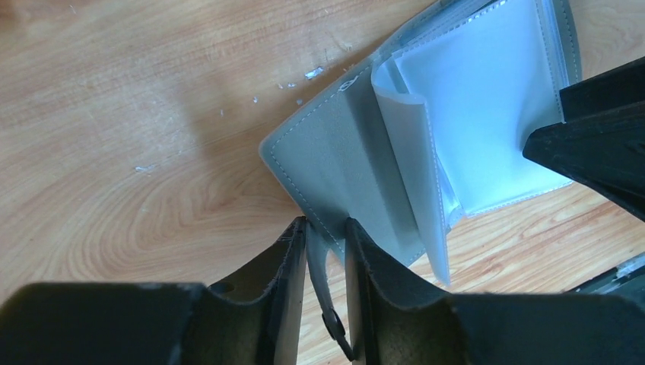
Along the tool's pointing axis, how far past the tip is the wallet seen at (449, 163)?
26 mm
Sideways move to line up with the wallet, please.
Right: 59 mm
